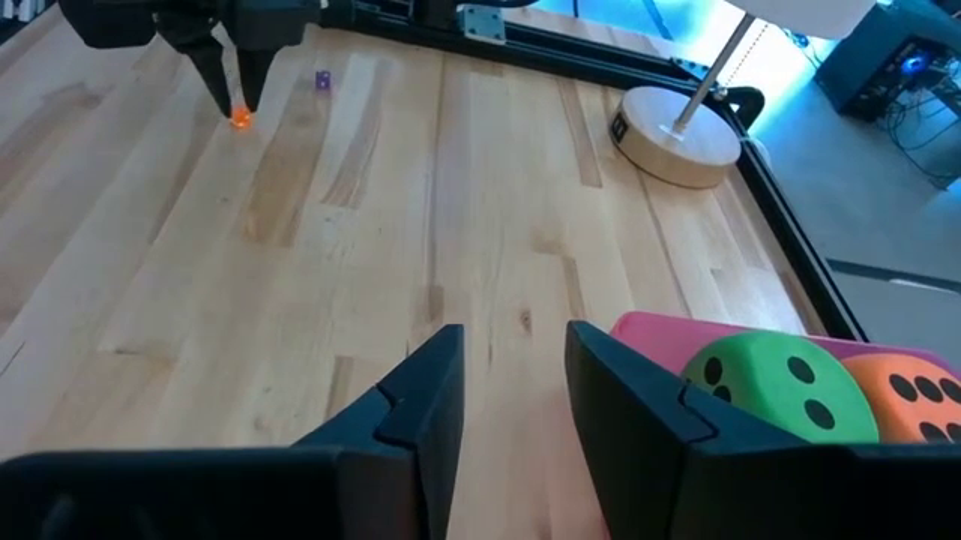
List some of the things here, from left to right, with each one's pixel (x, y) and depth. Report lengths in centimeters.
small purple die: [322, 77], 47.9 cm
pink tray: [670, 342], 31.2 cm
lamp with wooden base: [671, 137], 50.9 cm
green die: [790, 383], 26.7 cm
black computer tower: [886, 54], 272.7 cm
orange die: [912, 399], 27.9 cm

